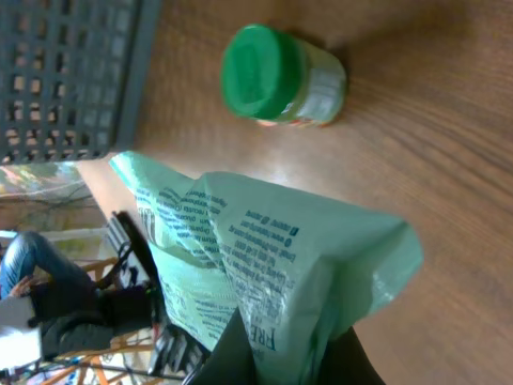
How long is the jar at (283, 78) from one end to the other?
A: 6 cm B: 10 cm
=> B
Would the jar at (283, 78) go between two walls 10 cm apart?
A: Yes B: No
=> A
